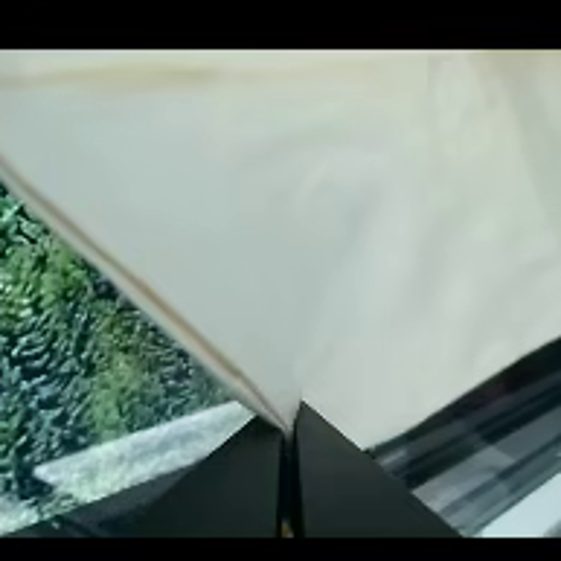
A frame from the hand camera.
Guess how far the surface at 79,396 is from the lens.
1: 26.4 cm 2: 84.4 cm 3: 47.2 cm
1

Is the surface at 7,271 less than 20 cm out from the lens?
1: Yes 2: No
2

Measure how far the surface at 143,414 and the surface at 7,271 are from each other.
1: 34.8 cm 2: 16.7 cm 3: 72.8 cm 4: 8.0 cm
4

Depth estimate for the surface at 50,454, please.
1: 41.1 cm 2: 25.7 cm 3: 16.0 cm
2

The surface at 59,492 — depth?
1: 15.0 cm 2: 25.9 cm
2

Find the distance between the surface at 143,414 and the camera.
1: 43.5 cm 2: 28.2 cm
2

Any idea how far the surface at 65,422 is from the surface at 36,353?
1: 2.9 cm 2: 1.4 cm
1

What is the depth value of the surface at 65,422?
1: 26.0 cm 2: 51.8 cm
1

